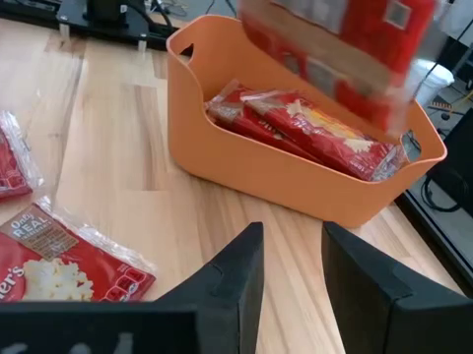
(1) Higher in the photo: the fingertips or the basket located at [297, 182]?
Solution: The basket located at [297, 182] is higher in the photo.
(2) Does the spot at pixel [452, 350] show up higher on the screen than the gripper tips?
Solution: No.
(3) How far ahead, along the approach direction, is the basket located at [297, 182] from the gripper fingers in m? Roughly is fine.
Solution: The basket located at [297, 182]: 0.20m.
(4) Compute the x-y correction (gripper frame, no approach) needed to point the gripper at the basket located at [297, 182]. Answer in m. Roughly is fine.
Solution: It's 0.02m to the right and 0.06m down in the gripper's frame.
